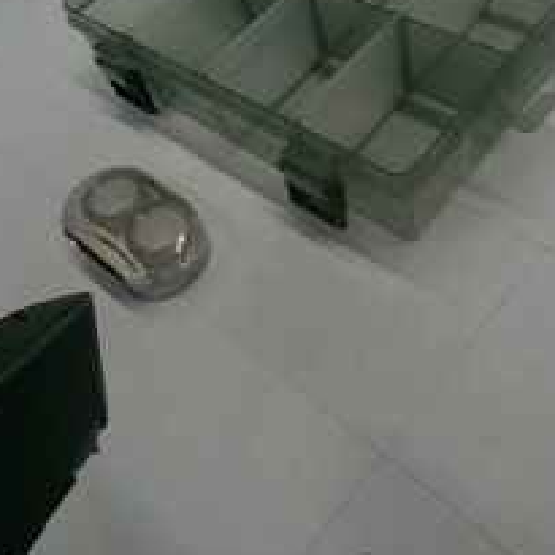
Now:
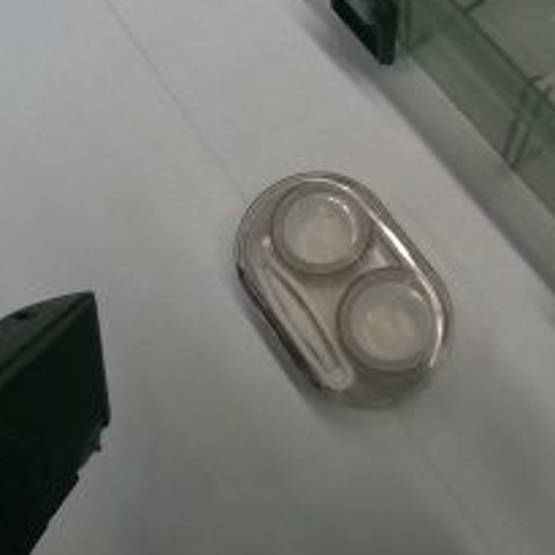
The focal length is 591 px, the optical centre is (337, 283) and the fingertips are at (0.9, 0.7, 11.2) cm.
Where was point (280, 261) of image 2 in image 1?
[93, 224]
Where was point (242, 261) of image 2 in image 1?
[71, 232]
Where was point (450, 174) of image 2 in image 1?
[201, 160]
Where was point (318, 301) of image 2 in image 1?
[119, 238]
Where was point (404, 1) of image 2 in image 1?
[144, 71]
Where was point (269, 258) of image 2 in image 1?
[88, 226]
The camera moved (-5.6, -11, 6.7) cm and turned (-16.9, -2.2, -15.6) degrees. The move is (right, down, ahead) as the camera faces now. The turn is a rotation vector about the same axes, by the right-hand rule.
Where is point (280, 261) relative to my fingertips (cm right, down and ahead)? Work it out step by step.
Same point in image 1: (93, 224)
Lens distortion: small
Corrected for the turn = (93, 224) rotated by (16.9, 2.2, 15.6) degrees = (149, -27)
Shift in y = -27 - 261 = -288 px
Pixels from centre = -27 - 283 = -310 px
Depth = (focal length × move down - pixels from centre × move ahead) / shift = (591 × (-11) - (-310) × 6.7) / (-288) = (-6501 - (-2077)) / (-288) = -4424 / (-288) = 15.4 cm
Right of the camera = (x - centre x) × depth / focal length = (280 - 337) × 15.4 / 591 = -1.5 cm
Down from the camera = (y - centre y) × depth / focal length = (261 - 283) × 15.4 / 591 = -0.6 cm
Offset = (right, down, depth) - fingertips = (-1.5, -0.6, 15.4) - (0.9, 0.7, 11.2) = (-2.4, -1.3, 4.2) cm
Would closing now pinch that exact spot? no
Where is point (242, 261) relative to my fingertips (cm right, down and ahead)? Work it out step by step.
Same point in image 1: (71, 232)
Lens distortion: small
Corrected for the turn = (71, 232) rotated by (16.9, 2.2, 15.6) degrees = (125, -24)
Shift in y = -24 - 261 = -285 px
Pixels from centre = -24 - 283 = -307 px
Depth = (focal length × move down - pixels from centre × move ahead) / shift = (591 × (-11) - (-307) × 6.7) / (-285) = (-6501 - (-2056.9)) / (-285) = -4444.1 / (-285) = 15.6 cm
Right of the camera = (x - centre x) × depth / focal length = (242 - 337) × 15.6 / 591 = -2.5 cm
Down from the camera = (y - centre y) × depth / focal length = (261 - 283) × 15.6 / 591 = -0.6 cm
Offset = (right, down, depth) - fingertips = (-2.5, -0.6, 15.6) - (0.9, 0.7, 11.2) = (-3.4, -1.3, 4.4) cm
Would closing now pinch that exact spot? no
